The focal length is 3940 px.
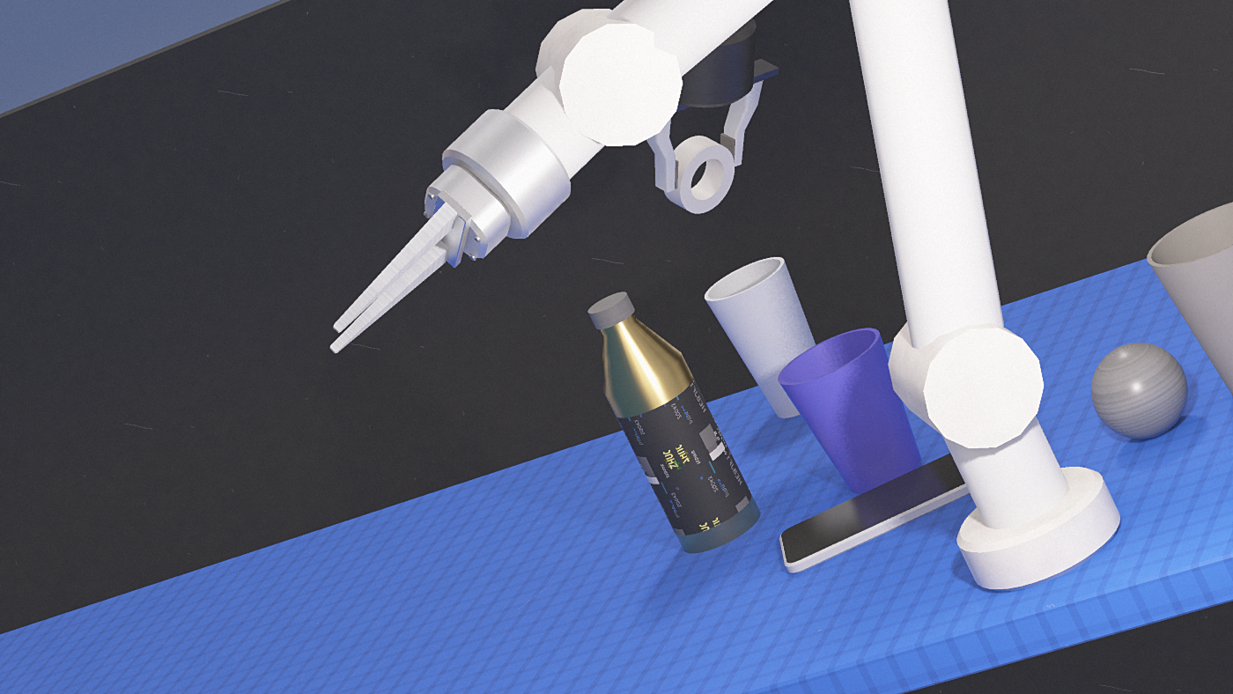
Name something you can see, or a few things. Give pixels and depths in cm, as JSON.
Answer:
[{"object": "bottle", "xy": [671, 431], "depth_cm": 274.4}]

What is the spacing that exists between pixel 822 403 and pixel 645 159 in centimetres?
71.0

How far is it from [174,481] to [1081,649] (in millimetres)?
862

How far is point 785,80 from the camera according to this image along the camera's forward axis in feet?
10.819

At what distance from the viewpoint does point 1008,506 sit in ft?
7.997

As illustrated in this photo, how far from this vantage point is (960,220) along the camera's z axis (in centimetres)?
239.2

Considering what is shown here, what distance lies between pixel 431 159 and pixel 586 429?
0.918 ft

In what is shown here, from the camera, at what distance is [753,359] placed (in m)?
2.946

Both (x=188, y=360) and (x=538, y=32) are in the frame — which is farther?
(x=188, y=360)

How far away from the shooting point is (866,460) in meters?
2.716

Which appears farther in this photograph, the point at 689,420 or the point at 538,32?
the point at 538,32

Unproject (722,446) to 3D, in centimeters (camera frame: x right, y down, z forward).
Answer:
(7.5, 7.0, 276.8)

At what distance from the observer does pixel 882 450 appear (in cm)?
271.4

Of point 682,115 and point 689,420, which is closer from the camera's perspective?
point 689,420

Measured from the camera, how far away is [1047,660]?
11.331 feet

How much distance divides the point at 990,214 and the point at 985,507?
87.2cm

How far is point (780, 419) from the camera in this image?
2.967 m

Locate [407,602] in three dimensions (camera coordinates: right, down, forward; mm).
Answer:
(-158, 193, 2977)
